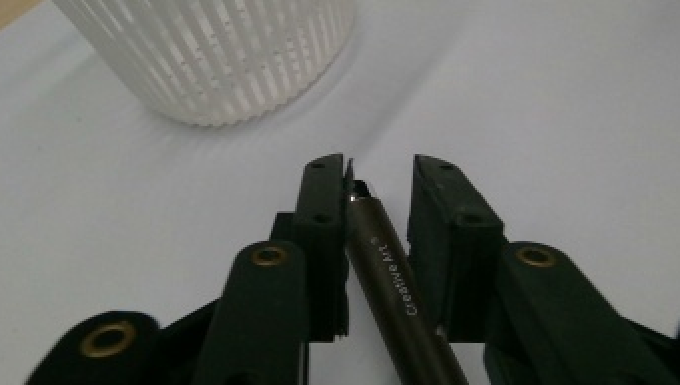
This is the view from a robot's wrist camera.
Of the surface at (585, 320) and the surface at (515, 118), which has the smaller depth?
It's the surface at (585, 320).
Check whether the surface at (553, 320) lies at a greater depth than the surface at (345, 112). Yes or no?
no
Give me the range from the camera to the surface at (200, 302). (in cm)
16.4cm, roughly.
